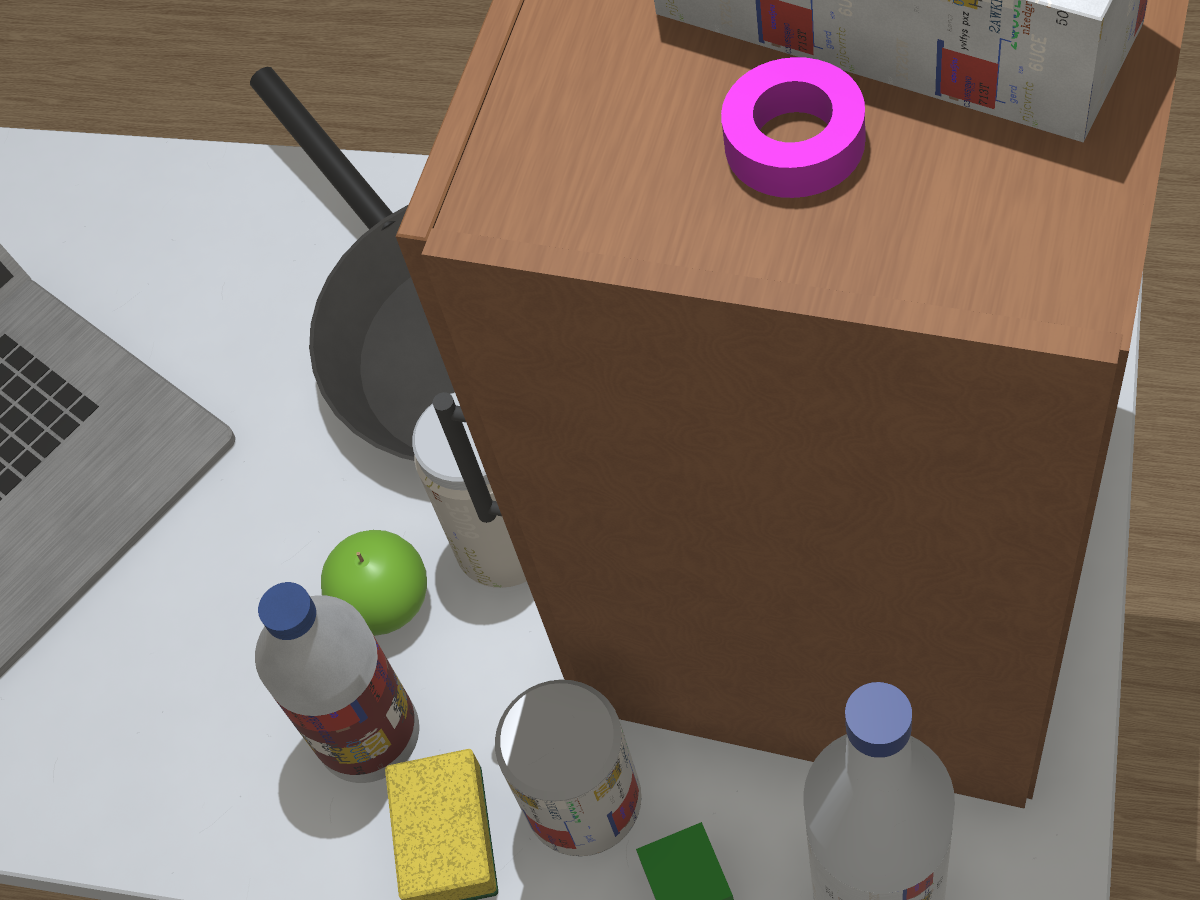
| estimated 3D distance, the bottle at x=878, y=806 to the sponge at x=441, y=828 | 33 centimetres |
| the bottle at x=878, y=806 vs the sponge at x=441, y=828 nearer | The bottle |
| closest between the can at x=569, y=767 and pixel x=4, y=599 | The can at x=569, y=767 |
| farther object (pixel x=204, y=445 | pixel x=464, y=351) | Pixel x=204, y=445 |
